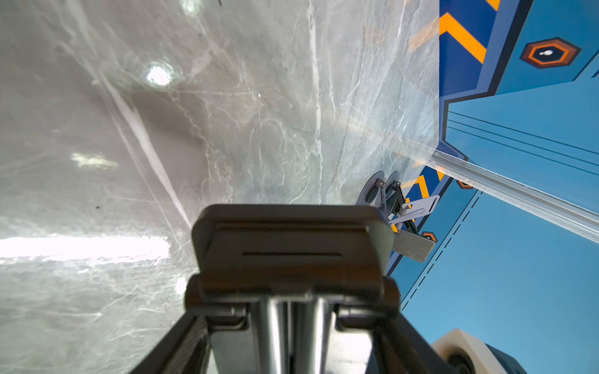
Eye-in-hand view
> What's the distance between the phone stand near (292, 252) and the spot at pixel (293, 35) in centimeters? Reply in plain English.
Going straight from the phone stand near (292, 252) to the spot at pixel (293, 35) covers 12.7 centimetres.
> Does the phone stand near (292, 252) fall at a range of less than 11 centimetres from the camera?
Yes.
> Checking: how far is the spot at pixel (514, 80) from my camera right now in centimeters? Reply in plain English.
As far as I can tell, the spot at pixel (514, 80) is 28.5 centimetres from the camera.
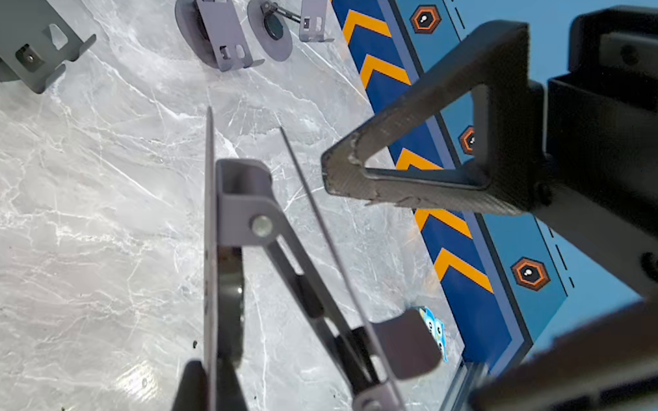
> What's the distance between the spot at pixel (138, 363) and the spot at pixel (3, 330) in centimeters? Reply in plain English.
Going straight from the spot at pixel (138, 363) to the spot at pixel (3, 330) covers 9.1 centimetres.
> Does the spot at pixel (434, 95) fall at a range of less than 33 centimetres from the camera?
Yes.
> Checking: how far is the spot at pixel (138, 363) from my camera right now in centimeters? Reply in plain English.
As far as I can tell, the spot at pixel (138, 363) is 28.1 centimetres from the camera.
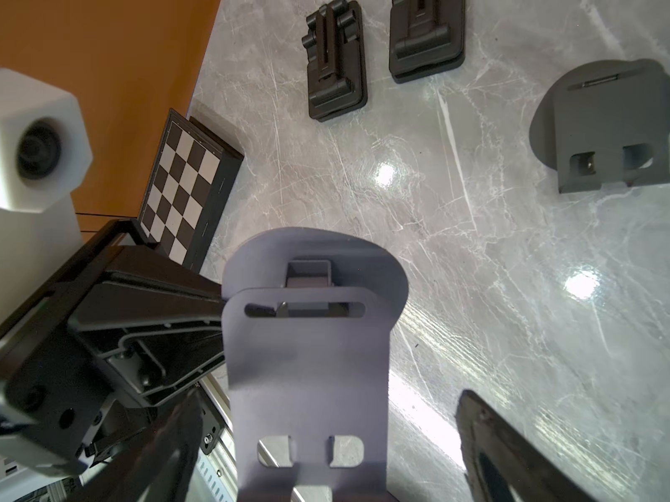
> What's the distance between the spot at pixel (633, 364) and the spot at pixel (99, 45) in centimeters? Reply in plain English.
Going straight from the spot at pixel (633, 364) to the spot at pixel (99, 45) covers 71.7 centimetres.
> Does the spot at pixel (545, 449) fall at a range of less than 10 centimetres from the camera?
No.
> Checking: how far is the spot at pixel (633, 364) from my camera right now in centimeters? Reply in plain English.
As far as I can tell, the spot at pixel (633, 364) is 21.8 centimetres from the camera.
